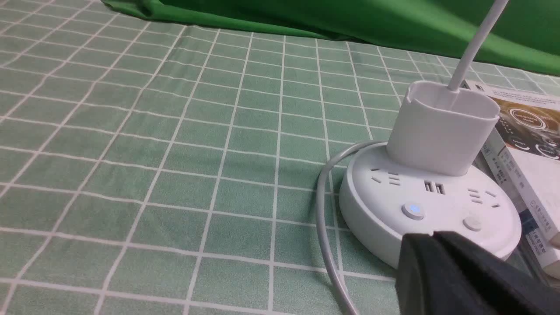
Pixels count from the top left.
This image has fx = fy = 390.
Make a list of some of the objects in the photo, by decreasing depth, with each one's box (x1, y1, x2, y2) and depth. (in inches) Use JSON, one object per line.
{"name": "green cloth", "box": [103, 0, 560, 75], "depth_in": 25.5}
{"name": "white box", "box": [462, 80, 560, 248], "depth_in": 14.8}
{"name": "white plug adapter", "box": [339, 81, 522, 268], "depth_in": 12.5}
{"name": "white round power strip", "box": [339, 144, 522, 268], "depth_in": 11.5}
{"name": "white box", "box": [482, 144, 560, 279], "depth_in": 11.0}

